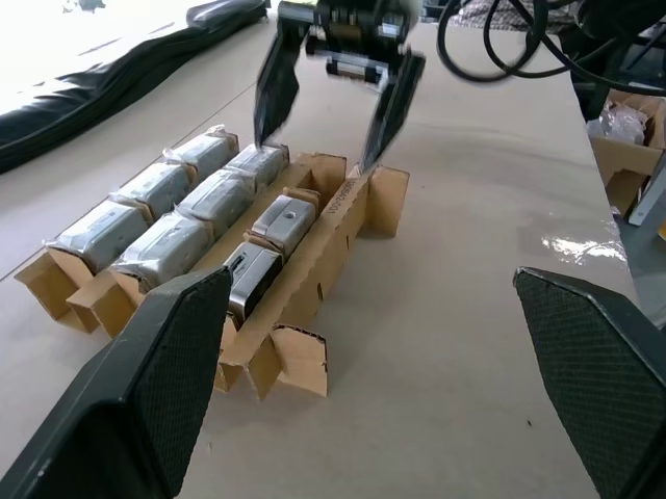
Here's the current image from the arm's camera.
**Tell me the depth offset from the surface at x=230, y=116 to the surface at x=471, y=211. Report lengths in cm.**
-11.4

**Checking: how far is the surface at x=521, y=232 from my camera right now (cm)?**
28.9

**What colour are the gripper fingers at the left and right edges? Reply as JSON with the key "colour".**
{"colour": "black"}

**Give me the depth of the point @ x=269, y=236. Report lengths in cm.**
21.9

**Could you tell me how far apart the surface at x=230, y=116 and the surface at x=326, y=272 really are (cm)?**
26.3

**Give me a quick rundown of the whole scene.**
Cardboard holders sit on a pale work surface, some filled with plastic-wrapped items and one holding two unwrapped silver items. Another black gripper hangs over the far end of the holders, and this camera's own black fingers show at the left and right edges. Black cables, an open cardboard box and some black plastic-looking material are in the background.

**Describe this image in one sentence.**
A robot's wrist view of a pale tabletop with silver and plastic-wrapped items sitting in cardboard holders, and a second black gripper reaching in from the top.

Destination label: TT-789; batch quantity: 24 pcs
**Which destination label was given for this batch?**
The destination label is TT-789.

